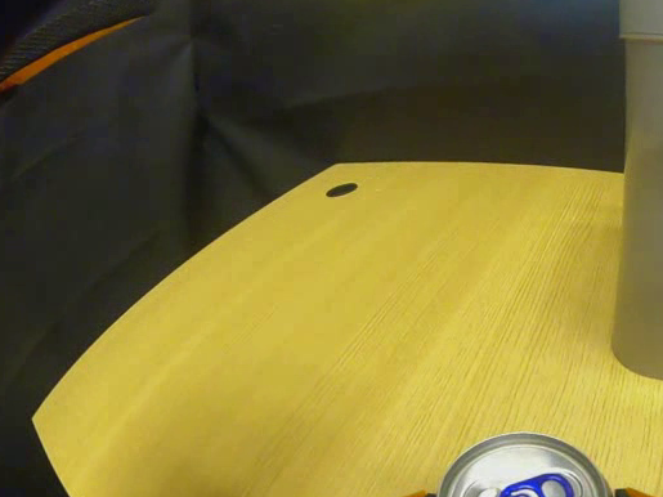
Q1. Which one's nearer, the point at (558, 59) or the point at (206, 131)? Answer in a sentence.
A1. Comparing the point at (558, 59) and the point at (206, 131), the smaller distance from the camera belongs to the point at (558, 59).

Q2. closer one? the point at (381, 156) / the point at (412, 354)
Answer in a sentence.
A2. Checking the point at (381, 156) against the point at (412, 354), the one with less depth is the point at (412, 354).

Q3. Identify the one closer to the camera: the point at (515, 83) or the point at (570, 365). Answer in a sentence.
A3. Of the point at (515, 83) and the point at (570, 365), the shallower in depth is the point at (570, 365).

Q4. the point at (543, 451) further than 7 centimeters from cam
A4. yes

